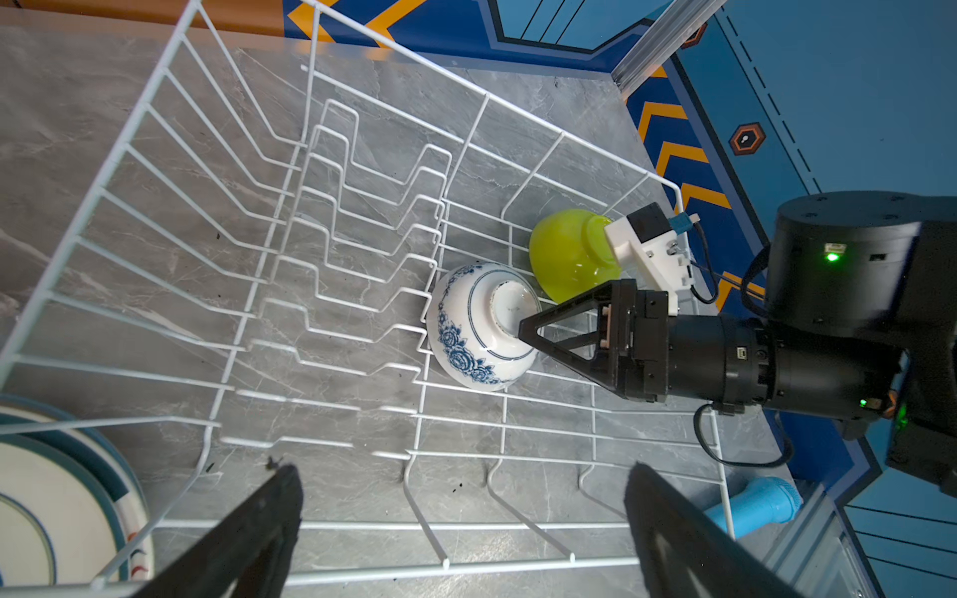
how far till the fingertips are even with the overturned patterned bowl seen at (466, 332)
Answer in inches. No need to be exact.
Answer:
6 inches
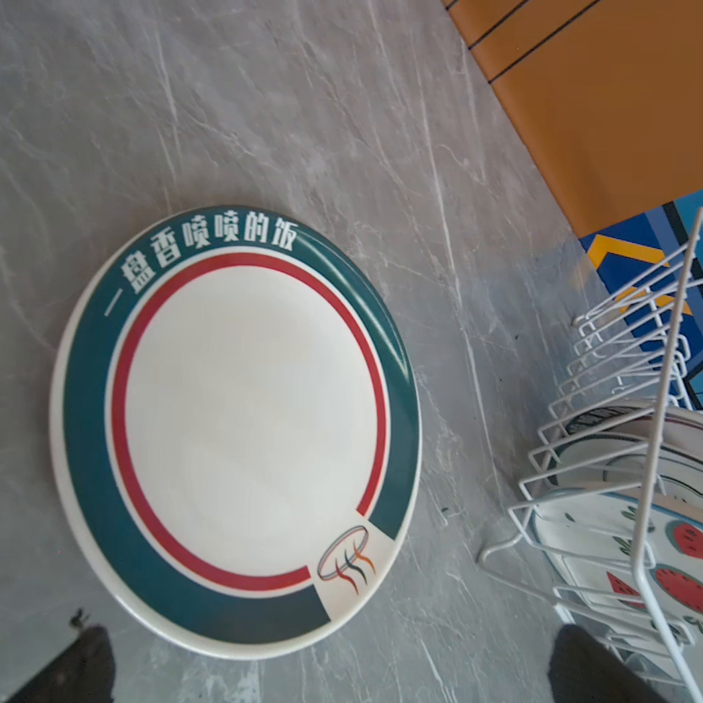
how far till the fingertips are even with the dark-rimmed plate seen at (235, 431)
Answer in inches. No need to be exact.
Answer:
4 inches
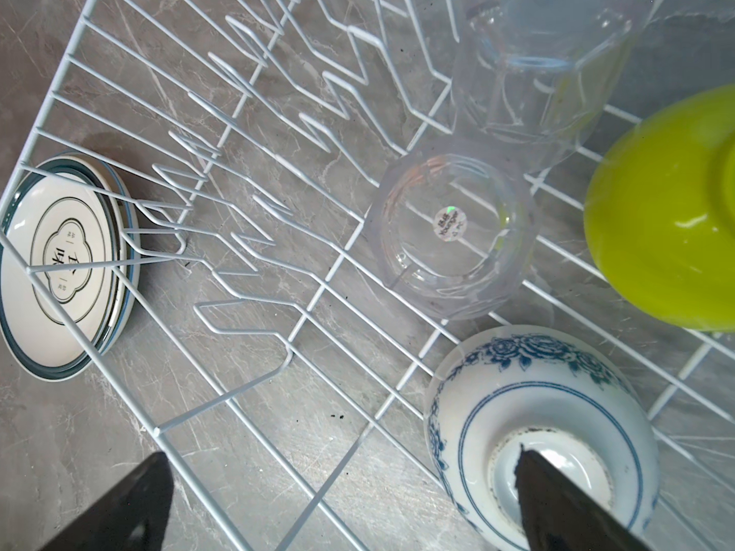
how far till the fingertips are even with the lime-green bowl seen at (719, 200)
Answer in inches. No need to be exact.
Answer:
3 inches
